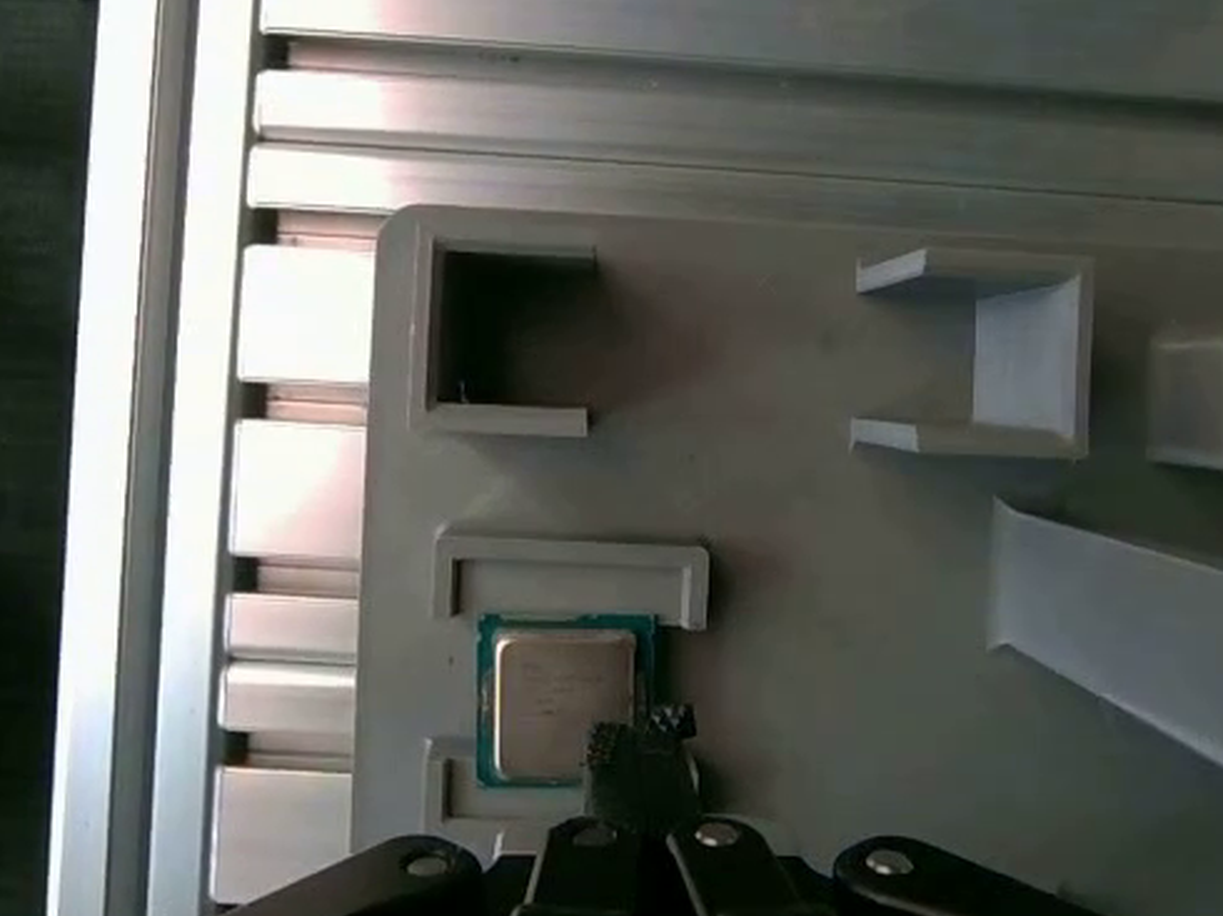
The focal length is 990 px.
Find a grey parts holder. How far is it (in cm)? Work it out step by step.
Position in the image: (1034, 298)
Opposite edges: (969, 455), (976, 251)
Apparent size = sqrt((976 - 969)**2 + (455 - 251)**2) = 204 px
Actual size ~ 3.8 cm
Depth = focal length * actual size / apparent size = 990 * 3.8 / 204 = 18.4 cm
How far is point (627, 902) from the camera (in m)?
0.094
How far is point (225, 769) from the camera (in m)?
0.227
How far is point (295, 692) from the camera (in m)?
0.227
